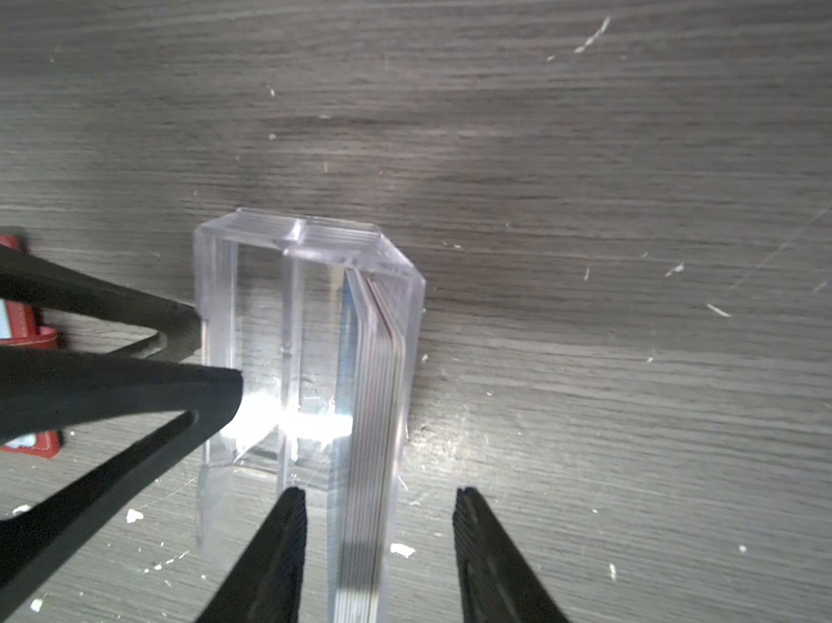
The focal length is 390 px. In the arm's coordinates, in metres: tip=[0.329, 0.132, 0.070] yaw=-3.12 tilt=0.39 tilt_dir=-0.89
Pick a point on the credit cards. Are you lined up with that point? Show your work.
Credit cards: pixel (378, 383)
Going straight down, the gripper lands at: (394, 504)
Offset right in the picture ~ -0.002 m
Offset up in the picture ~ 0.032 m
Picture right, in the arm's axes = (cos(yaw), sin(yaw)) = (cos(-3.12), sin(-3.12)) = (-1.000, -0.022)
Picture up, in the arm's axes = (-sin(yaw), cos(yaw)) = (0.022, -1.000)
Move = offset right * picture right + offset up * picture up = -0.002 * (-1.000, -0.022) + 0.032 * (0.022, -1.000) = (0.003, -0.032) m
Goal = tip + move = (0.329, 0.132) + (0.003, -0.032) = (0.332, 0.100) m
Distance to move = sqrt(0.003**2 + (-0.032)**2) = 0.032 m
Lined up (within 0.02 m)? 0.032 >= 0.02, so no
